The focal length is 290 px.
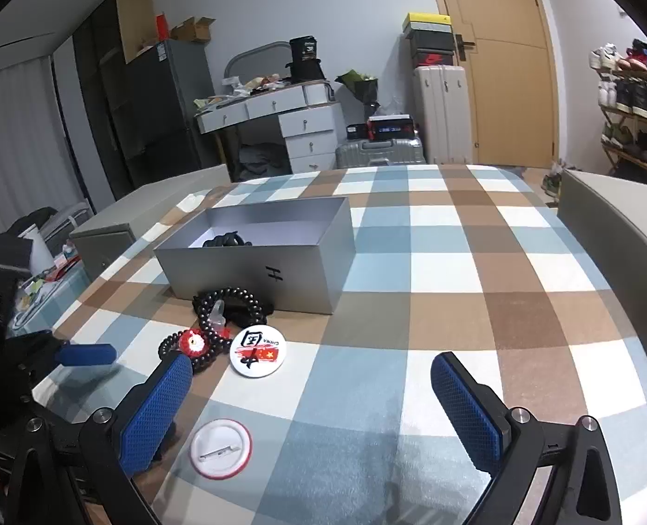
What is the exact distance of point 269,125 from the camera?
205.1cm

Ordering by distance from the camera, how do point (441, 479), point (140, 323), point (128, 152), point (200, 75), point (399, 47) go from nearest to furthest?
point (441, 479) < point (140, 323) < point (399, 47) < point (200, 75) < point (128, 152)

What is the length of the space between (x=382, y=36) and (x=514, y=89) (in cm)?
104.0

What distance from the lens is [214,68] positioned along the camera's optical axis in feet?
6.107

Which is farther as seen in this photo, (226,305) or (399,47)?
(399,47)

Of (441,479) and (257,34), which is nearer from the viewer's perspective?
(441,479)

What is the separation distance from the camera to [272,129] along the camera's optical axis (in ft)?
6.768

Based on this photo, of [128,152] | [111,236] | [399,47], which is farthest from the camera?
[128,152]

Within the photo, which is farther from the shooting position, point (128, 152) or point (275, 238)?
point (128, 152)

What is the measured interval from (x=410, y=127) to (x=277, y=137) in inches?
45.88

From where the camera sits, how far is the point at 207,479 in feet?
0.394

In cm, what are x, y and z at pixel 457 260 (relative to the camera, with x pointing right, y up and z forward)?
(13.2, 0.3, 25.9)

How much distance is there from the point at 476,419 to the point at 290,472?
0.107 meters

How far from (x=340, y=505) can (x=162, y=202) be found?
612 millimetres

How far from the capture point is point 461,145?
1.428 meters

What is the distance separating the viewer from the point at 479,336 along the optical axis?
0.179 metres

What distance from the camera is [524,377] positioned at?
140 millimetres

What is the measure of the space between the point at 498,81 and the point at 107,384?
2431mm

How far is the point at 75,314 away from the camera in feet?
0.965

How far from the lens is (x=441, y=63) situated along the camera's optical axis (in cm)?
127.6

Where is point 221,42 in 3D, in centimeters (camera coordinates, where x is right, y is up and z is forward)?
(-80.7, 181.8, 172.1)

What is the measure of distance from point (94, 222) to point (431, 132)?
1.615 m

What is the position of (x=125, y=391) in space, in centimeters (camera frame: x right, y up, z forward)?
(-16.5, -10.8, 18.0)
